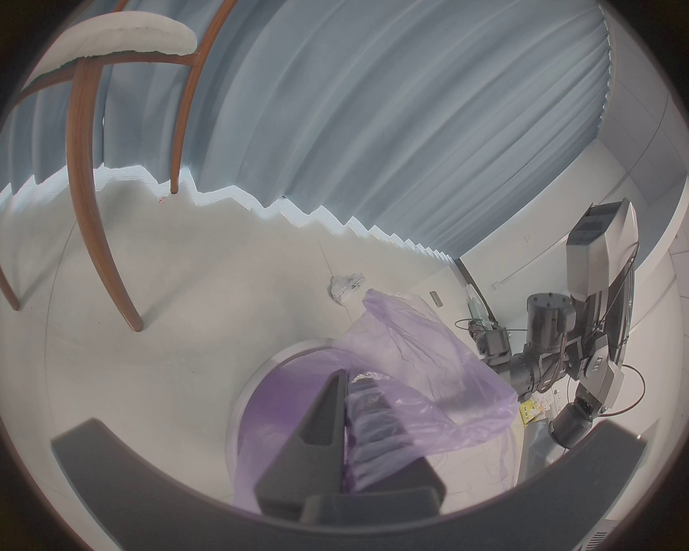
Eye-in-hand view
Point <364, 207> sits 92.4 cm from the camera.
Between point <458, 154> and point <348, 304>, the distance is 84.5 cm.
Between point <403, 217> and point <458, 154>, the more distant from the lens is point <403, 217>.
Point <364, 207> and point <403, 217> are 28.3 cm apart.
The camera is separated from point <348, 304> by 63.2 cm.
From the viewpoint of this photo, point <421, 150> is 66.5 cm away.
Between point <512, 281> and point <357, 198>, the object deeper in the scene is point <512, 281>.
